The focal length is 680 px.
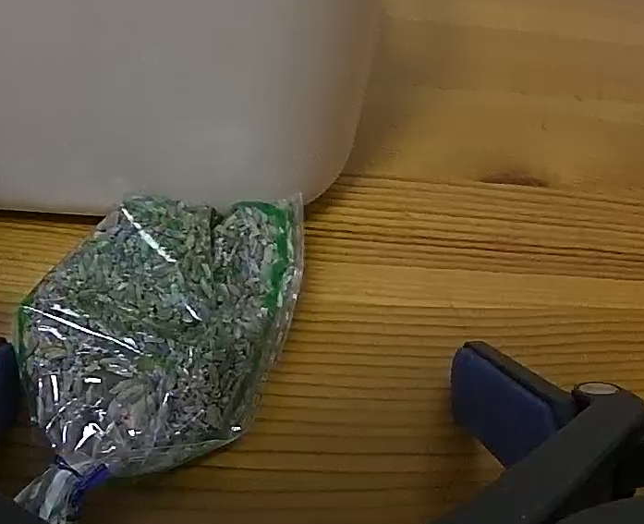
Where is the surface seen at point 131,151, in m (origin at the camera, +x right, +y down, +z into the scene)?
(-0.044, -0.026, 0.155)

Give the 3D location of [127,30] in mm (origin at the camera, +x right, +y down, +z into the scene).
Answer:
(-38, -46, 128)

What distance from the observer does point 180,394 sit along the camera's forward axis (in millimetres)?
121

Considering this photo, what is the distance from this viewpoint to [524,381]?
0.373ft

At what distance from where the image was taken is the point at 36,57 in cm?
13.1

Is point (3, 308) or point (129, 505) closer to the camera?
point (129, 505)

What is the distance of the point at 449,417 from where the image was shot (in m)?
0.160

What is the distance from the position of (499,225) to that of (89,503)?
0.138 meters

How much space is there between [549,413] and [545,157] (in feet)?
0.470

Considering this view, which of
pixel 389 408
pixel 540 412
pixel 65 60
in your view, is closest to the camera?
pixel 540 412

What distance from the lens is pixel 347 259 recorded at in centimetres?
18.9

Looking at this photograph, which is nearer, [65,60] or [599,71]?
[65,60]

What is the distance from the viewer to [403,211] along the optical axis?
203mm

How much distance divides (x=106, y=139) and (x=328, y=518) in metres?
0.098

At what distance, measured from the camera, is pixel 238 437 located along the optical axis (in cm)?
15.1

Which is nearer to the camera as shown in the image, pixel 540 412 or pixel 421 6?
pixel 540 412

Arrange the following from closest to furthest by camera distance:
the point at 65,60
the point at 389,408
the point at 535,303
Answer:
the point at 65,60, the point at 389,408, the point at 535,303

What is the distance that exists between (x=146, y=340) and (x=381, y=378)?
6.5 cm

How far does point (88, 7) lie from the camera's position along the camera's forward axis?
0.122m

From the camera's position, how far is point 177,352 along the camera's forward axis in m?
0.123

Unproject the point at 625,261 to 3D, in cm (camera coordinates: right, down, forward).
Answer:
(9.4, 0.2, 19.9)

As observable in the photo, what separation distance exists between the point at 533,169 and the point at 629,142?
0.049 meters

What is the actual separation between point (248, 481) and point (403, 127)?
0.133 metres
